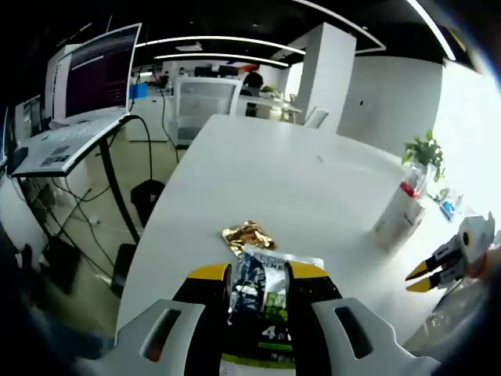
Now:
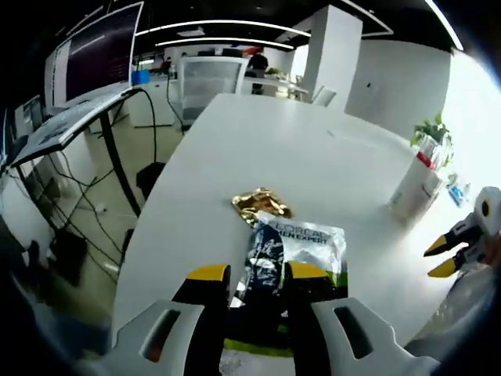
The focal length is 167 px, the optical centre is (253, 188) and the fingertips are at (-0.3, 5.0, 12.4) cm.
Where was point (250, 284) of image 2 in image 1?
[236, 307]
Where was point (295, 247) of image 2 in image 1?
[276, 277]
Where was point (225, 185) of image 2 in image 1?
[216, 217]
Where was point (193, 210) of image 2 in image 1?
[187, 241]
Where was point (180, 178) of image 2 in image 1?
[176, 208]
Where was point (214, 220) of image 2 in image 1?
[206, 251]
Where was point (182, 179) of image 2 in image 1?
[178, 209]
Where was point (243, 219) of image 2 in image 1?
[231, 251]
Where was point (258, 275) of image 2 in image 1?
[243, 300]
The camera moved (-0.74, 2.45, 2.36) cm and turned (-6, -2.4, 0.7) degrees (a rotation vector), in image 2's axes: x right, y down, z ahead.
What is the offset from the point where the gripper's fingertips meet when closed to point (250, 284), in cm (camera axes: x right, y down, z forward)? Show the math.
In image 1: (236, 307)
Lens distortion: too large to triangulate
Estimated depth ≈ 13.6 cm
Right of the camera ≈ -0.2 cm
Down from the camera ≈ 8.9 cm
From the fingertips = (right, down, depth) - fingertips = (-0.2, 8.9, 13.6) - (-0.3, 5.0, 12.4) = (0.1, 3.9, 1.2) cm
Between the fingers? no
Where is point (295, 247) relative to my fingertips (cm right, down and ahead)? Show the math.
In image 1: (276, 277)
Lens distortion: noticeable, but triangulation still works here
Without the rotation = (276, 277) rotated by (6, 2.4, -0.7) degrees = (283, 256)
Parallax in x = 283 - 295 = -12 px
Pixels from centre = 283 - 253 = 30 px
Depth = (focal length · move right - pixels from centre · move ahead) / parallax = (167 · (-0.74) - 30 · 2.36) / (-12) = (-123.58 - 70.8) / (-12) = -194.38 / (-12) = 16.2 cm
Right of the camera ≈ 4.4 cm
Down from the camera ≈ 6.2 cm
From the fingertips = (right, down, depth) - fingertips = (4.4, 6.2, 16.2) - (-0.3, 5.0, 12.4) = (4.7, 1.2, 3.8) cm
Between the fingers? no
